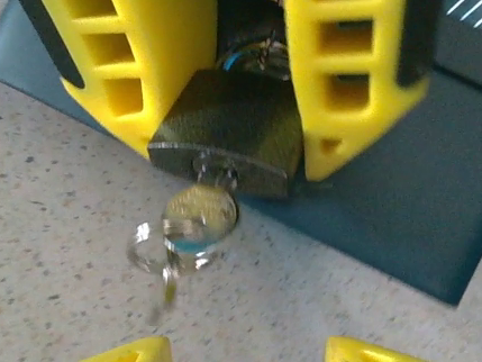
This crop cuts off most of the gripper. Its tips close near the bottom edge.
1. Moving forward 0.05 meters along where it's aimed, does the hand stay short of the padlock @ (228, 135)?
no
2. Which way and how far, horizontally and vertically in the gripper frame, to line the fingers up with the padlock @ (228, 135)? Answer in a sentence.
It's 0.004 meters left and 0.042 meters up in the gripper's frame.
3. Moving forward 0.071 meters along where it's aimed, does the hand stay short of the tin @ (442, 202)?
no
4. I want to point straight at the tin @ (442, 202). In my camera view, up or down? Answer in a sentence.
Move up in the image.
